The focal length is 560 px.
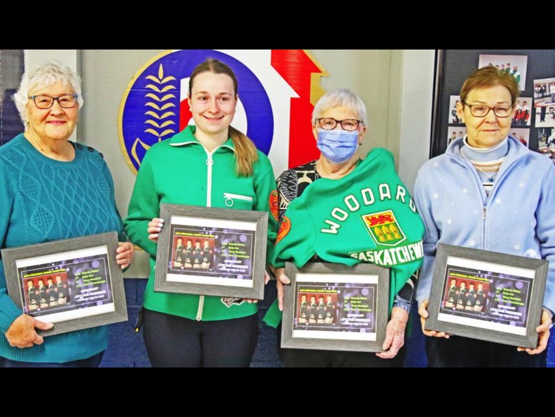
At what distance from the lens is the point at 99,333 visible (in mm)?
2570

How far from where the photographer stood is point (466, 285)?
2.54 meters

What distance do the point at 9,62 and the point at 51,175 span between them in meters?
0.83

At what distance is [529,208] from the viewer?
2.52 meters

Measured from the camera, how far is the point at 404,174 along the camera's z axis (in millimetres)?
3035

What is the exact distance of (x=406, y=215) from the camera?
8.35 feet

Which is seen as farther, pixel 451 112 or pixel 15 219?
pixel 451 112

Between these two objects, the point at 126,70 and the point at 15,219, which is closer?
the point at 15,219

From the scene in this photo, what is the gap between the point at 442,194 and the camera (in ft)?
8.52

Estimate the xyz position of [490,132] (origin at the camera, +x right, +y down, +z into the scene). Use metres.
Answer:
(0.95, -0.34, 2.54)

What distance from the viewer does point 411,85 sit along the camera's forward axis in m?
2.96

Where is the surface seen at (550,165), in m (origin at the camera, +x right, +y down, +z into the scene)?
(1.26, -0.20, 2.61)

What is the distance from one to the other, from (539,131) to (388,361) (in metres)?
1.42

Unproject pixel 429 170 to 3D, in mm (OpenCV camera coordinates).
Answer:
(718, -180, 2672)

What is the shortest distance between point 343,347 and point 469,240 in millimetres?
749

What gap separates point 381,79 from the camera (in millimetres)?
3037

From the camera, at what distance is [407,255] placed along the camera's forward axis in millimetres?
2525

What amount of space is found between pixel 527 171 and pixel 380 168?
0.66 meters

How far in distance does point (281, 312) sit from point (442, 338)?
2.53 ft

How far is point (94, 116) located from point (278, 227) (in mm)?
1149
